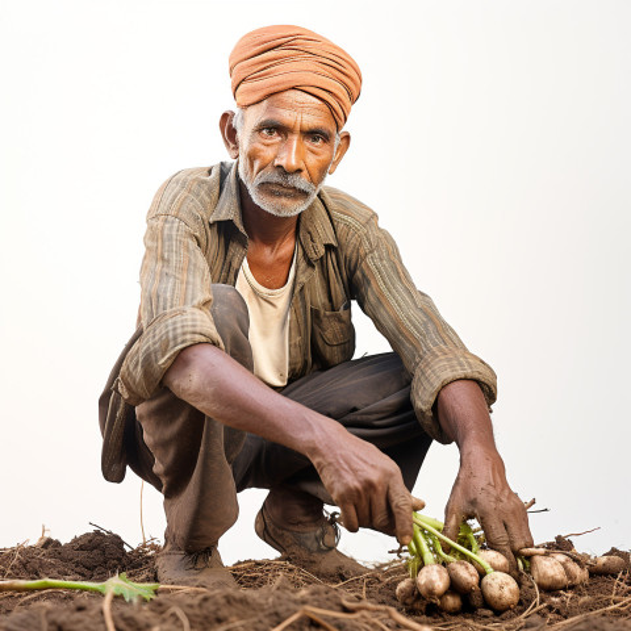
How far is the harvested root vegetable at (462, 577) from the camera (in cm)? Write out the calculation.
Edge pixels: (462, 560), (462, 594)
Actual span ≈ 8.8 cm
Span in the image = 594 - 560 = 34 px
Focal length ≈ 970 px
Depth = focal length * actual span / span in the image = 970 * 8.8 / 34 = 251.1 cm
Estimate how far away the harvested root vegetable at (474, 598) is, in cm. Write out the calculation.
Edge pixels: (475, 587), (481, 608)
Actual span ≈ 5.6 cm
Span in the image = sqrt((481 - 475)^2 + (608 - 587)^2) = 22 px
Depth = focal length * actual span / span in the image = 970 * 5.6 / 22 = 246.9 cm
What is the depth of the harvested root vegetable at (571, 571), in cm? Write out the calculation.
Edge pixels: (560, 552), (580, 585)
Actual span ≈ 10.8 cm
Span in the image = sqrt((580 - 560)^2 + (585 - 552)^2) = 39 px
Depth = focal length * actual span / span in the image = 970 * 10.8 / 39 = 268.6 cm
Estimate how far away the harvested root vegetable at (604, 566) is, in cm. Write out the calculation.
Edge pixels: (588, 567), (626, 566)
Actual span ≈ 11.6 cm
Span in the image = sqrt((626 - 588)^2 + (567 - 566)^2) = 38 px
Depth = focal length * actual span / span in the image = 970 * 11.6 / 38 = 296.1 cm
